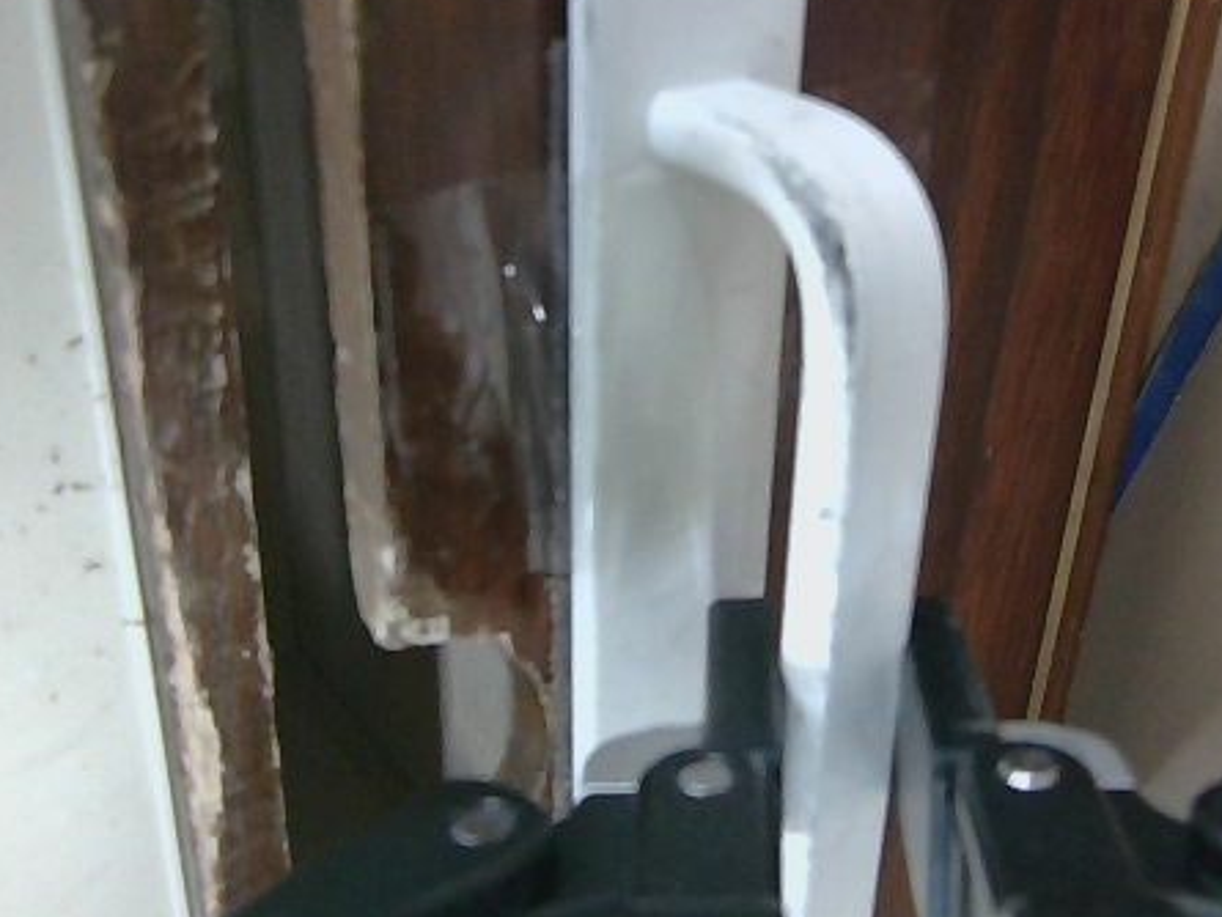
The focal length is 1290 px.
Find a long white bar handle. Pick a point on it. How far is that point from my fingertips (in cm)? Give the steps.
Where the fingertips would meet: pixel (833, 661), depth ~ 15.9 cm
Long white bar handle: pixel (715, 174), depth ~ 12.2 cm
Forward = object depth - fingertip depth = 12.2 - 15.9 = -3.7 cm
Right of the fingertips ~ -1.4 cm
Down from the fingertips ~ -5.5 cm
Distance = sqrt(forward**2 + right**2 + down**2) = sqrt((-3.7)**2 + (-1.4)**2 + (-5.5)**2) = 6.8 cm
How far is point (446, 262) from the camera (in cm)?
12.5
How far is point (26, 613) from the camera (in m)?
0.154
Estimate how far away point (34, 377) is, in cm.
14.4
